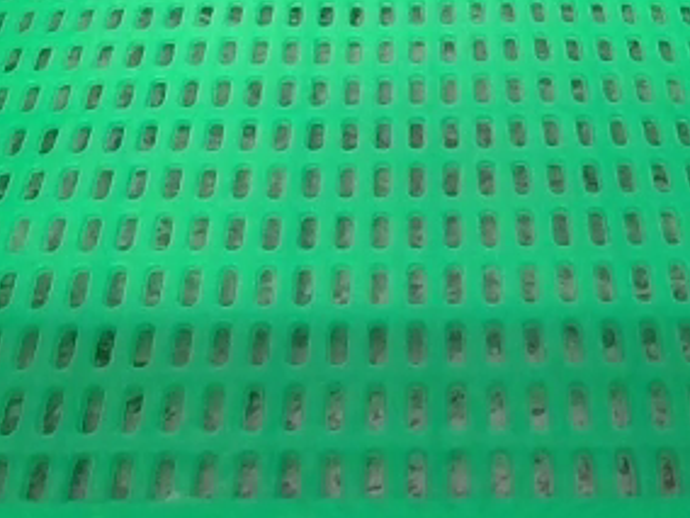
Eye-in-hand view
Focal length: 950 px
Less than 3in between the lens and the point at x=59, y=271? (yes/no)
no

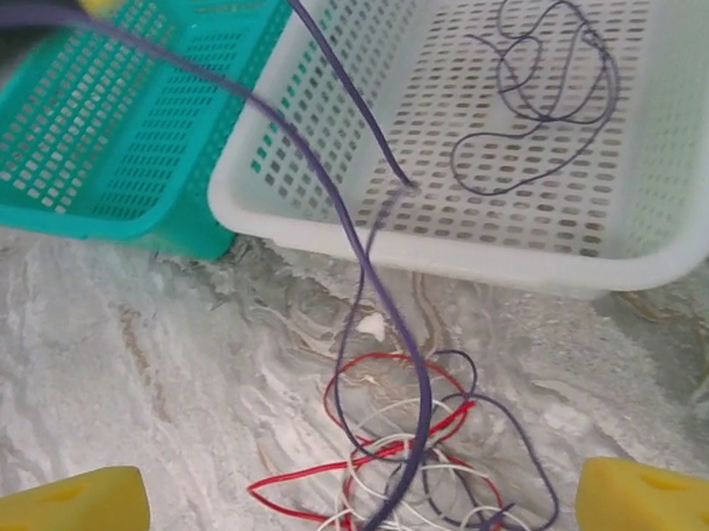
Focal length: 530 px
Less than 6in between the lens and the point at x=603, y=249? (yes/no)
no

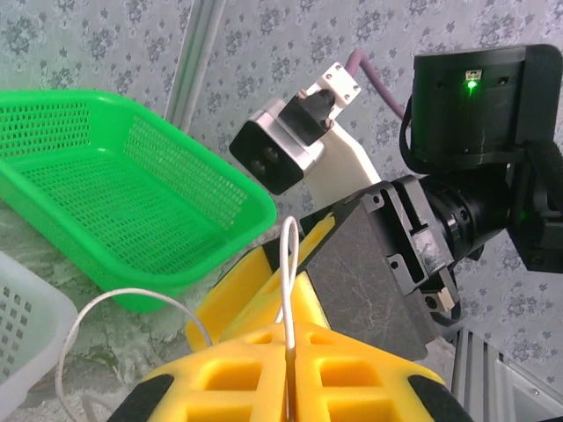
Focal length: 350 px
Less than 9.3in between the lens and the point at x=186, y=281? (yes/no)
no

